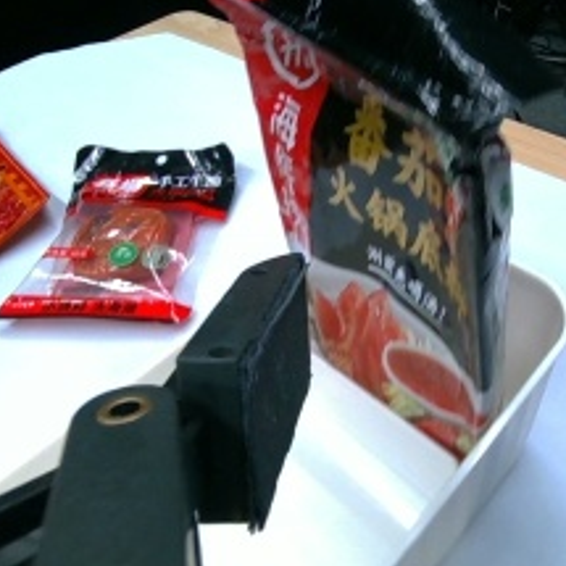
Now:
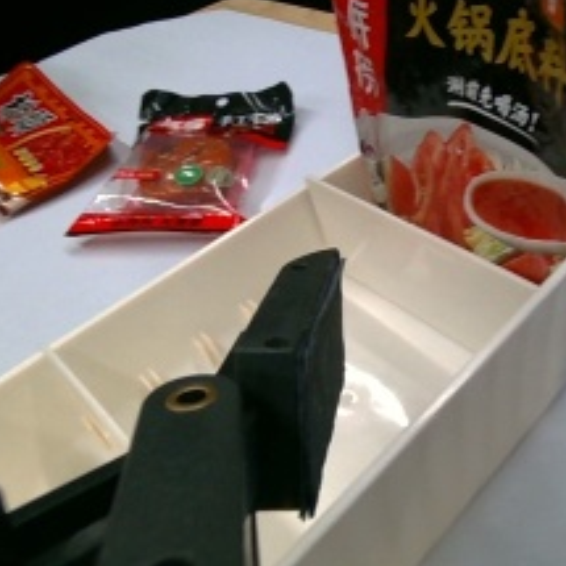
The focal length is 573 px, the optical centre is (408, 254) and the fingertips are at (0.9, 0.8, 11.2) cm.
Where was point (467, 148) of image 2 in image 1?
[384, 312]
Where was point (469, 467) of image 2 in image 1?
out of view
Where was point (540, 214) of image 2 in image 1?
[448, 391]
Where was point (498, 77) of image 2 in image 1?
[411, 264]
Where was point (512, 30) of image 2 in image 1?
[422, 233]
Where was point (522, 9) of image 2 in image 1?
[431, 220]
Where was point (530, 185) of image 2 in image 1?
[439, 365]
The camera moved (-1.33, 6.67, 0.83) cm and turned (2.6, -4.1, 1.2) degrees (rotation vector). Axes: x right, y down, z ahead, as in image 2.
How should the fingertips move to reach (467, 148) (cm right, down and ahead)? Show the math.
Same point in image 1: (384, 312)
Lens distortion: small
Without the rotation = (384, 312) rotated by (-2.6, 4.1, -1.2) degrees = (427, 338)
Parallax in y = 338 - 148 = 190 px
Pixels from centre = 338 - 254 = 84 px
Depth = (focal length * move down - pixels from centre * move ahead) / parallax = (573 * 6.67 - 84 * 0.83) / 190 = (3821.91 - 69.72) / 190 = 3752.19 / 190 = 19.7 cm
Right of the camera = (x - centre x) * depth / focal length = (467 - 408) * 19.7 / 573 = 2.0 cm
Down from the camera = (y - centre y) * depth / focal length = (148 - 254) * 19.7 / 573 = -3.6 cm
Offset = (right, down, depth) - fingertips = (2.0, -3.6, 19.7) - (0.9, 0.8, 11.2) = (1.1, -4.4, 8.5) cm
Is that point where the fingertips would close? no
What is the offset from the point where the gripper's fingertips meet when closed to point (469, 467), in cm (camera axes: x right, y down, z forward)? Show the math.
Same point in image 1: out of view, so can't triangulate
Depth by eye: about 16.8 cm
Right of the camera = (x - centre x) * depth / focal length = (469 - 408) * 16.8 / 573 = 1.8 cm
Down from the camera = (y - centre y) * depth / focal length = (467 - 254) * 16.8 / 573 = 6.2 cm
Offset = (right, down, depth) - fingertips = (1.8, 6.2, 16.8) - (0.9, 0.8, 11.2) = (0.9, 5.4, 5.6) cm
Is that point where the fingertips would close? no
